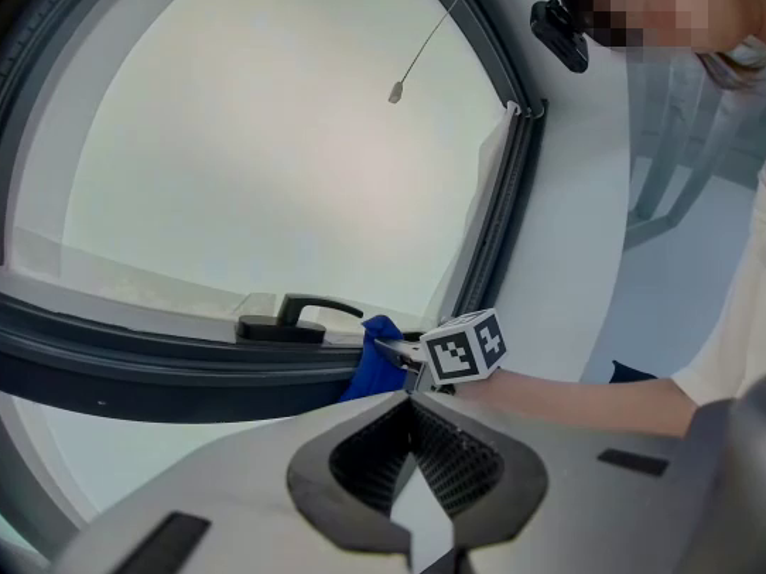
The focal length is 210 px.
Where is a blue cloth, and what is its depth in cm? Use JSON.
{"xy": [375, 376], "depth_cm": 32.0}
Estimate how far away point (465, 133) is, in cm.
42.6
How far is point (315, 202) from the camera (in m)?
0.26
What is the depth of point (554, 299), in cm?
44.4
